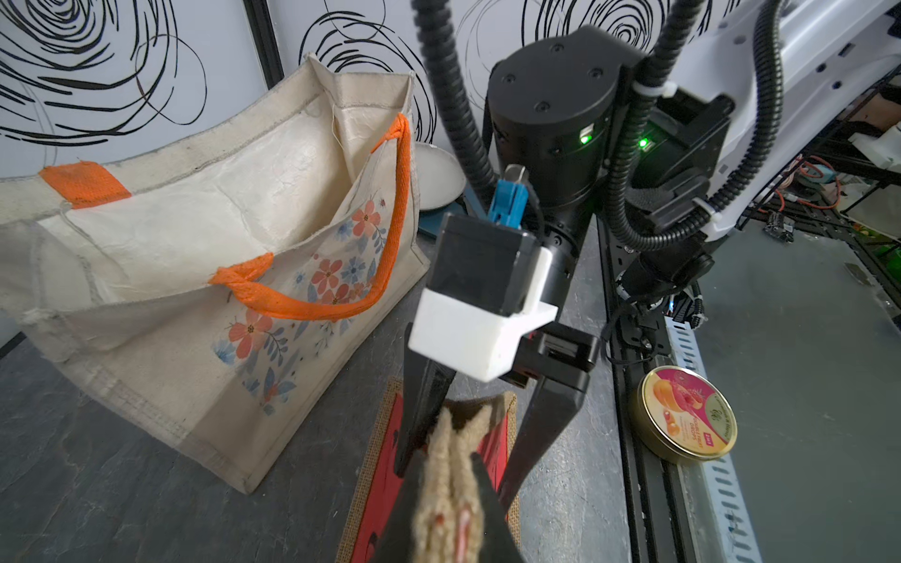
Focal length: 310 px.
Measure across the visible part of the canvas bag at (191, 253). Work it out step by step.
Physical span ≈ 31.1 cm
Edges: (84, 390), (333, 73)
Apparent span = √((333 - 84)² + (390 - 73)²) = 403 px
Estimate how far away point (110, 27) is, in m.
0.417
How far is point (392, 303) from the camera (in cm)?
44.5
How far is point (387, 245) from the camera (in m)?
0.330
